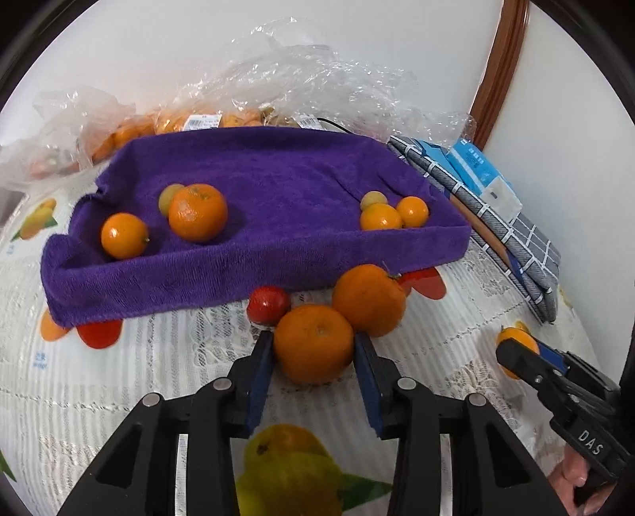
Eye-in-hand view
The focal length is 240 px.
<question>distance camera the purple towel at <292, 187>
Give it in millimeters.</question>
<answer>~226mm</answer>
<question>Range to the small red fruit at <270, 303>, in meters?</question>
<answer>~0.122m</answer>
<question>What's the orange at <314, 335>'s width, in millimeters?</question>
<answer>~37mm</answer>
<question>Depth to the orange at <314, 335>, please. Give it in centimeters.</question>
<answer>~10.6cm</answer>
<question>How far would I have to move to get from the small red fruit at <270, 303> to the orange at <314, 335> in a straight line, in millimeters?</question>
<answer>~30mm</answer>
